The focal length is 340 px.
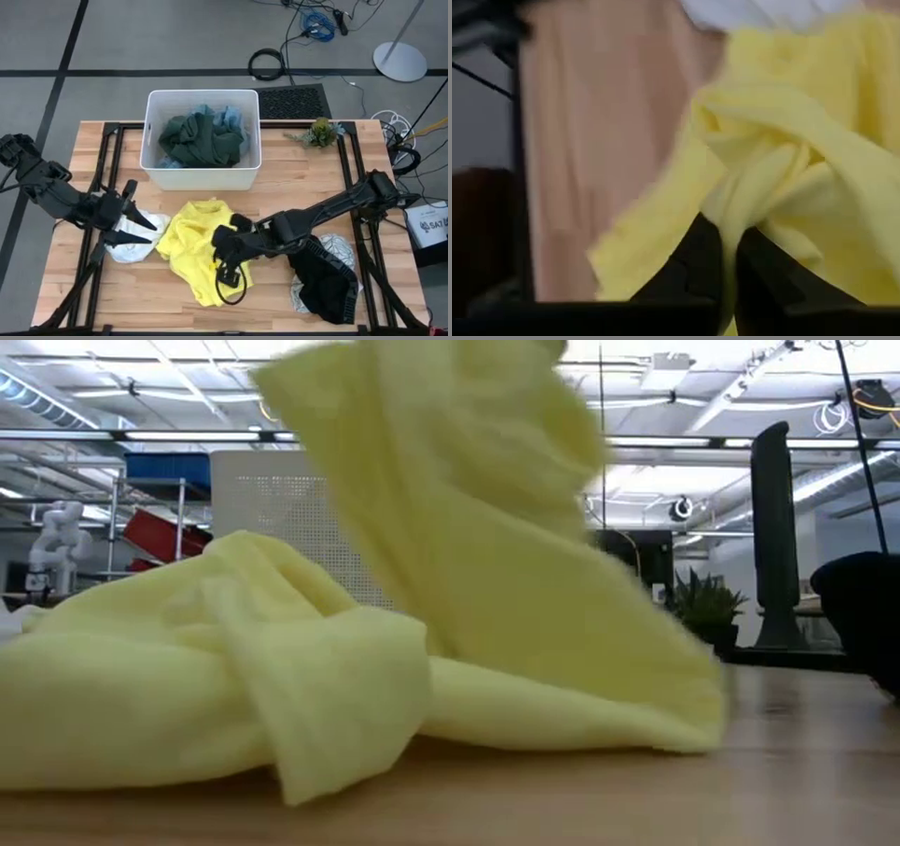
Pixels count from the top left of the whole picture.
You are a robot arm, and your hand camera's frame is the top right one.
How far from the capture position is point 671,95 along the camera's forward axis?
348 millimetres

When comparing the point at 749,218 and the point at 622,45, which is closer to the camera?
the point at 749,218

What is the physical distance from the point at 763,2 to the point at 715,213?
0.29 meters

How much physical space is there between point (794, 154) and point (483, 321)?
9.9cm

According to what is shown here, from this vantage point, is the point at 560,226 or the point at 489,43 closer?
the point at 560,226

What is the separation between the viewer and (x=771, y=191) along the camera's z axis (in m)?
0.11

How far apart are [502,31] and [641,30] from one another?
189mm

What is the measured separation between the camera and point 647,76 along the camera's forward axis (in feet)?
1.20

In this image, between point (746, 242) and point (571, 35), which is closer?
point (746, 242)

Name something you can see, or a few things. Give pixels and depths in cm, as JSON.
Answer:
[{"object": "yellow garment", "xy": [757, 196], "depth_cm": 10.2}]

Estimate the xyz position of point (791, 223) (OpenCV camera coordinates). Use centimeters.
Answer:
(3.8, 1.8, 11.0)

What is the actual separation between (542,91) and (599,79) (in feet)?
0.23

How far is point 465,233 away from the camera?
0.60m

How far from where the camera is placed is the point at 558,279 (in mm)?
317

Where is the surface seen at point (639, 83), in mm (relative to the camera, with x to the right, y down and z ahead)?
(-38, -89, 364)

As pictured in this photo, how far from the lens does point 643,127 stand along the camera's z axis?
1.131 feet

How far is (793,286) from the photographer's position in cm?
6.2

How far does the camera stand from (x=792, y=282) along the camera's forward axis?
0.209ft
